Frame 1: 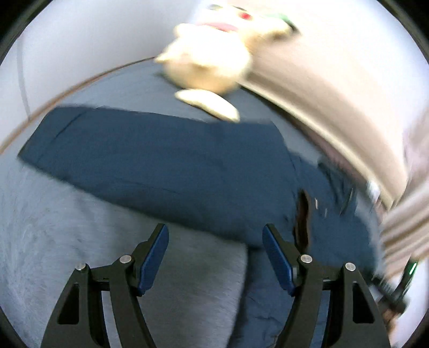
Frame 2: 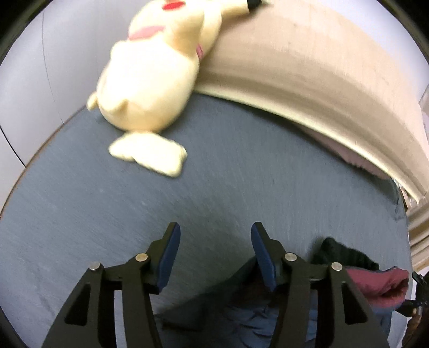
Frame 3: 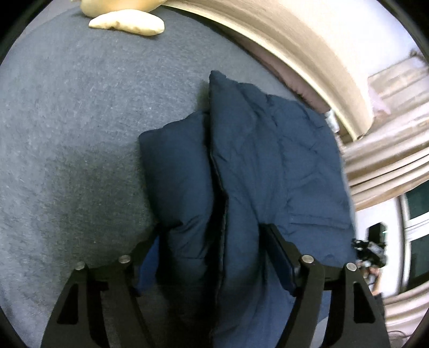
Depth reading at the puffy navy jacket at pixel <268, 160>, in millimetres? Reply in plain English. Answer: Roughly 140 mm from the viewpoint.
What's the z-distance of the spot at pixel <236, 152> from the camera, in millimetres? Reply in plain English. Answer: It's 123 mm away.
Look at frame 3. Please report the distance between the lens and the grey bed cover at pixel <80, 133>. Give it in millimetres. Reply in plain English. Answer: I'd say 81 mm.
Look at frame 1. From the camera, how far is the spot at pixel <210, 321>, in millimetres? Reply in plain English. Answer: 124 mm.
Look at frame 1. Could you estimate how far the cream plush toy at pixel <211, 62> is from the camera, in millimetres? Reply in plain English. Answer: Estimated at 237 mm.
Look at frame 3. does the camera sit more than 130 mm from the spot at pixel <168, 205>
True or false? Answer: False
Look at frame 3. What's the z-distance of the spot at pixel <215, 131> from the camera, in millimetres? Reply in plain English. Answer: It's about 119 mm away.
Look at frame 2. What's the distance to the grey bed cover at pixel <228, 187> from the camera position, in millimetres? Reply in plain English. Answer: Maybe 221 mm.
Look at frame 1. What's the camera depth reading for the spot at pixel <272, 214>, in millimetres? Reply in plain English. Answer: The camera is 167 mm from the spot at pixel <272, 214>.
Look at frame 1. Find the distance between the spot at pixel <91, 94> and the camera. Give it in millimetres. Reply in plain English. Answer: Somewhere near 205 mm.
